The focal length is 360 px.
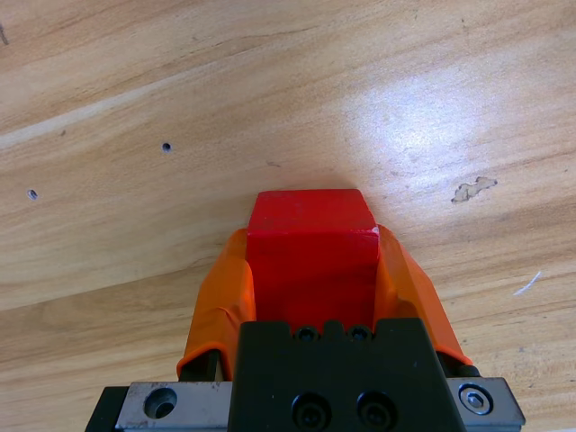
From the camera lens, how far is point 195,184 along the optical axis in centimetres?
14.6

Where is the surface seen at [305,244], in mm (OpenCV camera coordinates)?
(6, 8, 106)

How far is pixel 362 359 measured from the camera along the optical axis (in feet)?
0.231

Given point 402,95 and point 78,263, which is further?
point 78,263

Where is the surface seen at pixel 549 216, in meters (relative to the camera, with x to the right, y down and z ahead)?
(0.105, -0.001, 0.140)

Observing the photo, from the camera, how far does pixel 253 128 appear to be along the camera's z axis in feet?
0.445

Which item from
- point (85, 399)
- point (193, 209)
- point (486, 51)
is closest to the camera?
point (486, 51)

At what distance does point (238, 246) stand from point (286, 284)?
22 millimetres

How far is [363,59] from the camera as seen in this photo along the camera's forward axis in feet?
0.404

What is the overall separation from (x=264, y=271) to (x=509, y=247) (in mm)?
106

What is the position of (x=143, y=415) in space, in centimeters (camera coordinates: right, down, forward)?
(-2.9, 4.0, 7.2)

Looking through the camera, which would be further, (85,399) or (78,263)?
(85,399)

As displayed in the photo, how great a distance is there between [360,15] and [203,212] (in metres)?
0.095

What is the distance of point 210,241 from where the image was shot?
6.14 inches

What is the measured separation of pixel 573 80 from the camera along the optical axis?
0.120 m

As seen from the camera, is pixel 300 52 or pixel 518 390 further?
pixel 518 390

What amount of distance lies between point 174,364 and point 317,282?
118 millimetres

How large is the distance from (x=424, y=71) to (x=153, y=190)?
11.4 cm

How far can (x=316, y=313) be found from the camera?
0.117 metres

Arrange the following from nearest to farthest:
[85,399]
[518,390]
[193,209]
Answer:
[193,209]
[518,390]
[85,399]

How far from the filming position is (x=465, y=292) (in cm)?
15.6

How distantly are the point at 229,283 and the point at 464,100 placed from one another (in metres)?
0.104

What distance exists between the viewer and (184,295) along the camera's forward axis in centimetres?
16.9
